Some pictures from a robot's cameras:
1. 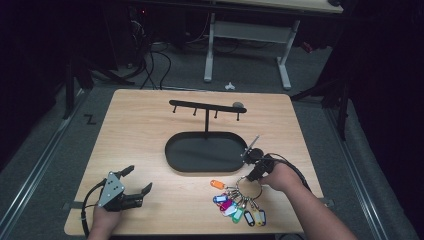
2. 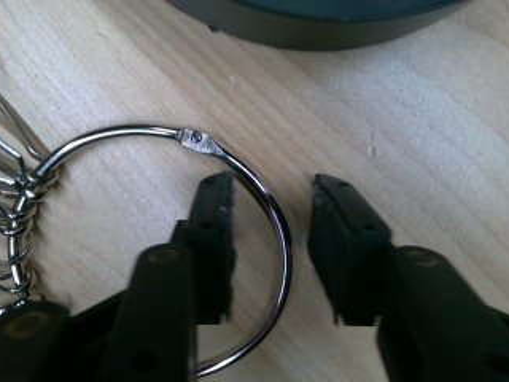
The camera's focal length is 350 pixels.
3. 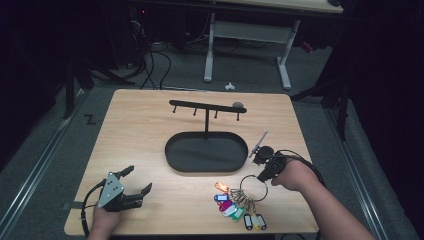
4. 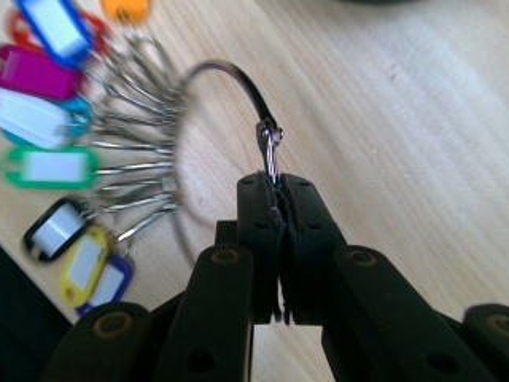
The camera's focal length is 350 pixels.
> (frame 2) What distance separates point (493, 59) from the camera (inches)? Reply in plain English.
About 4.3 in from the camera.
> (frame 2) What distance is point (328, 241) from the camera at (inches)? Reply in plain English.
About 3.2 in from the camera.
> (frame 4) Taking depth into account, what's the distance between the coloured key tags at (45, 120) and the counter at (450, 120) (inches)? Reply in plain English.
7.8 in
